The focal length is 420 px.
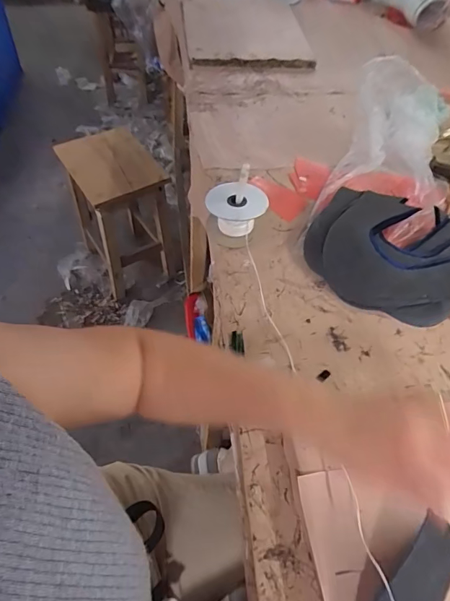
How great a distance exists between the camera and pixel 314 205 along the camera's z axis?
0.688 meters

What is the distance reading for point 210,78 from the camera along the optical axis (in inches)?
37.29

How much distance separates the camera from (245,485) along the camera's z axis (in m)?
0.438

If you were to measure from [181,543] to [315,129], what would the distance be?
29.00 inches

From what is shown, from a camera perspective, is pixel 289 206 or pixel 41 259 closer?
pixel 289 206

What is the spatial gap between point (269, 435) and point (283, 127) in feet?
2.032

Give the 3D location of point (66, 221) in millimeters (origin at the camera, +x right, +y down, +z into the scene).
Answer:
(-608, -303, 1617)

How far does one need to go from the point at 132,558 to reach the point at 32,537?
3.23 inches

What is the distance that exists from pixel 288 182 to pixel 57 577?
0.642 meters

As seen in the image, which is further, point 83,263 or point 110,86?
point 110,86

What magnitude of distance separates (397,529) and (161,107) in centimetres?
219.2

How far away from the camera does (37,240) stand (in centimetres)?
163.0

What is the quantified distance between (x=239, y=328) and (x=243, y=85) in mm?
617

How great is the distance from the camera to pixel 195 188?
765mm

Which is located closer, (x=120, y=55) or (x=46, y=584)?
(x=46, y=584)

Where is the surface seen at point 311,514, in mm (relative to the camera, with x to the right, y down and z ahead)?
(84, 207, 407)

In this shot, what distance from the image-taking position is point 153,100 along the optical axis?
2250 mm

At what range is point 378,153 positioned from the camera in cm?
69.9

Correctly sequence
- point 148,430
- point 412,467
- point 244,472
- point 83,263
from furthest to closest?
point 83,263, point 148,430, point 244,472, point 412,467

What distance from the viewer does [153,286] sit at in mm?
1492

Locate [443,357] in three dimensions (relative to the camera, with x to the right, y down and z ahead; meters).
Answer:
(0.279, 0.073, 0.539)

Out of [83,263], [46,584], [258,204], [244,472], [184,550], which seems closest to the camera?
[46,584]

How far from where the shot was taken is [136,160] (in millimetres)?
1261
